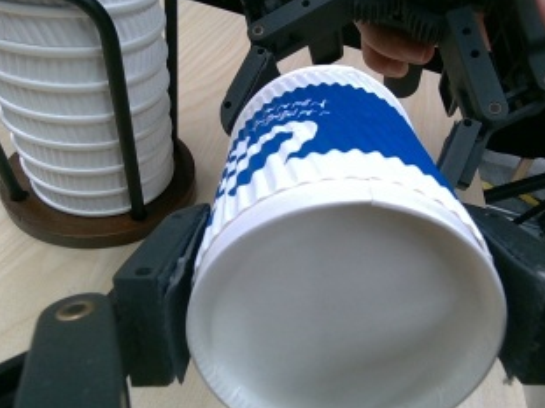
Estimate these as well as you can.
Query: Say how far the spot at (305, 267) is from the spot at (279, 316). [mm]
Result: 12mm.
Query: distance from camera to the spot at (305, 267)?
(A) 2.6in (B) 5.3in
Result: A
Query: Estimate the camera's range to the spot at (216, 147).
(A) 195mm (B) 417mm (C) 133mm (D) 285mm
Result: D
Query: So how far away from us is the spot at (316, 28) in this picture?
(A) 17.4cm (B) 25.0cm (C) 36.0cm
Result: A
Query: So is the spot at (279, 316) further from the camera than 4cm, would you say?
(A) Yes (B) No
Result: A
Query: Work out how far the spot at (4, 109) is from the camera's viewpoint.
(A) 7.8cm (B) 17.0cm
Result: B
